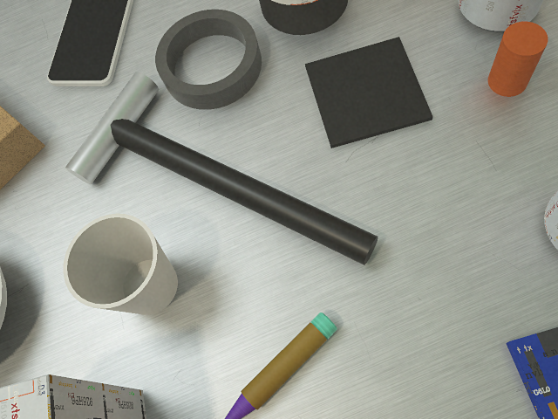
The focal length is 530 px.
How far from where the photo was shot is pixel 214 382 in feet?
1.318

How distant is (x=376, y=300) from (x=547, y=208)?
0.484 ft

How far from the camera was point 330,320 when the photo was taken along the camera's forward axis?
390 mm

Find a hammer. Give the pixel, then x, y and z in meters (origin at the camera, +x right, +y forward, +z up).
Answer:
[208,173], at (-0.059, 0.442, 0.030)

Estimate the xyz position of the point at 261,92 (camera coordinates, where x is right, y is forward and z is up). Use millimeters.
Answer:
(-16, 495, 109)

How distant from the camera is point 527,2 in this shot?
1.457 ft

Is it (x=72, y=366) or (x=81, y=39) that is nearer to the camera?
(x=72, y=366)

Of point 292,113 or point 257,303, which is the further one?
point 292,113

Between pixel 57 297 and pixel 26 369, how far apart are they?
0.061 m

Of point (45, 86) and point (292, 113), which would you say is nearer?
point (292, 113)

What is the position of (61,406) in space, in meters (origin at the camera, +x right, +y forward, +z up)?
(-0.119, 0.289, -0.107)

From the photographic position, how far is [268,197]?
1.394 ft

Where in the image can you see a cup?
(119, 267)

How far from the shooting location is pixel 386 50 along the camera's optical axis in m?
0.486

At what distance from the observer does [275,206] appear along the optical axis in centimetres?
42.2

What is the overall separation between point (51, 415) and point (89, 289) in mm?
123

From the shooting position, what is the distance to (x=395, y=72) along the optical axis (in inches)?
18.71

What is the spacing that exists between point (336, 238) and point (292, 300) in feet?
0.200

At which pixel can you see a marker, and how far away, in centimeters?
(282, 367), 38.1 centimeters

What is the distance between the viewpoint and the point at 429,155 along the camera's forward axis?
0.446 meters

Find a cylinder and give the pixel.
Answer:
(517,58)
